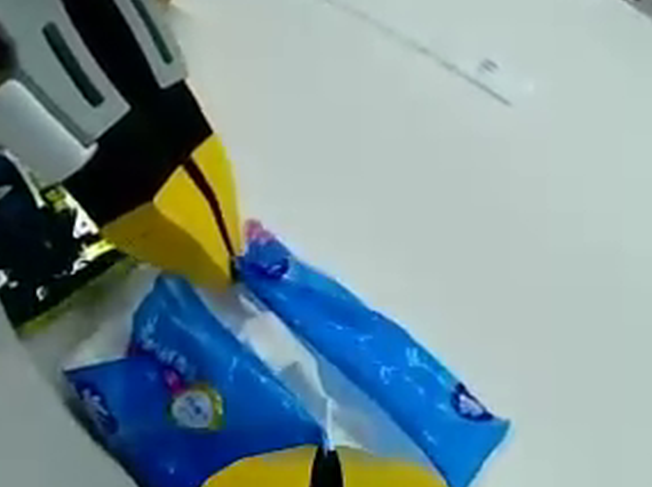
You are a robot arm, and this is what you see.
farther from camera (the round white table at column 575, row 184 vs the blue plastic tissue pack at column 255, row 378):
the round white table
